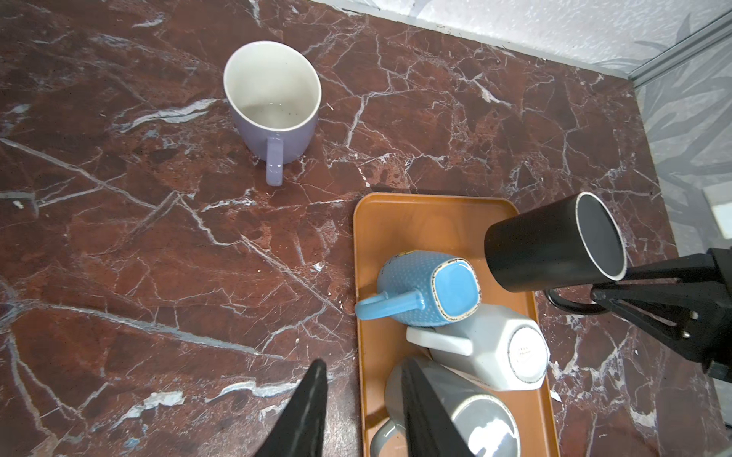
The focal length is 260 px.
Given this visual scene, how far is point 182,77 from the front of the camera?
301 millimetres

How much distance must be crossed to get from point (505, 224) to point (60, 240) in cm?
44.2

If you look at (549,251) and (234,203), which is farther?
(234,203)

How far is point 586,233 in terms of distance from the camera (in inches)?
8.81

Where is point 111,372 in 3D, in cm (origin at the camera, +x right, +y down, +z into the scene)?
(-23.2, 12.4, 23.6)

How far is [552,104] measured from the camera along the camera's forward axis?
1.613ft

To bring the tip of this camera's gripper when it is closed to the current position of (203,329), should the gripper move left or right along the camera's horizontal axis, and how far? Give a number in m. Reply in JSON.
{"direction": "left", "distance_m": 0.163}

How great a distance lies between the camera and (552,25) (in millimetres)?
492

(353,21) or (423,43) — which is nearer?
(353,21)

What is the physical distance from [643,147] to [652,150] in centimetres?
10.4

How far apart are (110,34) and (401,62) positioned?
1.190 ft

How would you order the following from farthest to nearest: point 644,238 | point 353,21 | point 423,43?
point 644,238, point 423,43, point 353,21

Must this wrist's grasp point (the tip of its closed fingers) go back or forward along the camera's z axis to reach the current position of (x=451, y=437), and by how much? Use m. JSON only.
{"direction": "back", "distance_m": 0.035}

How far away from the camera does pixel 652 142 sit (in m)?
0.617

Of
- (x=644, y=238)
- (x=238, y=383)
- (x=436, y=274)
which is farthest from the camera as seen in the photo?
(x=644, y=238)

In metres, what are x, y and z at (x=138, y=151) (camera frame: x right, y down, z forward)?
(-0.242, -0.076, 0.274)

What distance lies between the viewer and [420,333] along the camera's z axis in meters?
0.277

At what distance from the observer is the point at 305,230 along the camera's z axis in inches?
12.24

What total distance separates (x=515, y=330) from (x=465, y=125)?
0.305 meters

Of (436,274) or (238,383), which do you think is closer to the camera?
(436,274)

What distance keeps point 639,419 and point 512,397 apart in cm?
25.9

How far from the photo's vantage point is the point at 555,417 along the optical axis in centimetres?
36.8

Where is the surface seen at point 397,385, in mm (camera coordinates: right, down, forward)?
(36, 162, 281)

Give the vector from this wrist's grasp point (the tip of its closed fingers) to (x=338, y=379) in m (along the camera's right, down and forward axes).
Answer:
(-0.029, 0.110, 0.197)

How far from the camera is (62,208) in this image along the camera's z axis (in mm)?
246

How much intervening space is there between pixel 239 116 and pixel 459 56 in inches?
15.49

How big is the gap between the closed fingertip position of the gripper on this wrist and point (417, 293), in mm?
153
